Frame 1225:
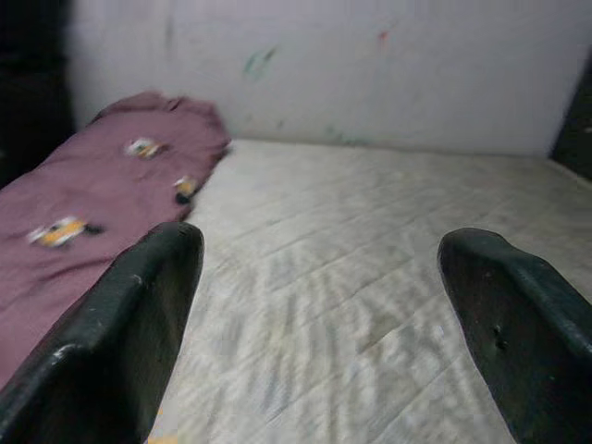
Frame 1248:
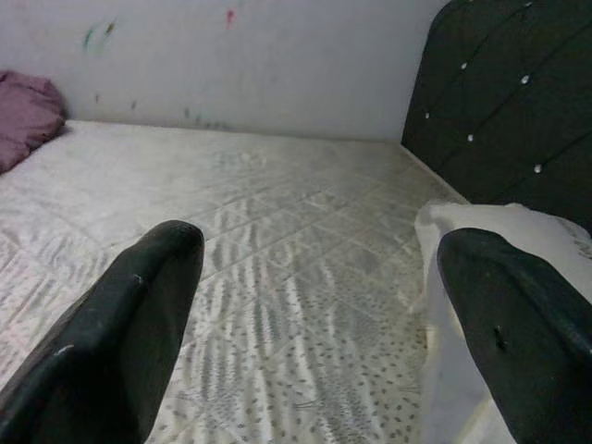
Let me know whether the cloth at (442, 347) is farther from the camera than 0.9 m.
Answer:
No
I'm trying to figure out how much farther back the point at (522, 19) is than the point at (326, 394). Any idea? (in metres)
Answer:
From the viewpoint, the point at (522, 19) is farther than the point at (326, 394) by approximately 0.417 m.
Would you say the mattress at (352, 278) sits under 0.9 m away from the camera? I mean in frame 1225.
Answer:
Yes
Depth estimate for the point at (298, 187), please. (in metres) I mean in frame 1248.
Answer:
The point at (298, 187) sits 1.008 m from the camera.
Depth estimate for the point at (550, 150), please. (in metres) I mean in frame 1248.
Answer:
The photo places the point at (550, 150) at a depth of 0.806 m.
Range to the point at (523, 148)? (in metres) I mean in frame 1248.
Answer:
From where the picture was taken, the point at (523, 148) is about 0.877 m away.
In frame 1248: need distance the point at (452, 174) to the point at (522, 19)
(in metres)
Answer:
A straight line from the point at (452, 174) to the point at (522, 19) would be 0.417 m long.
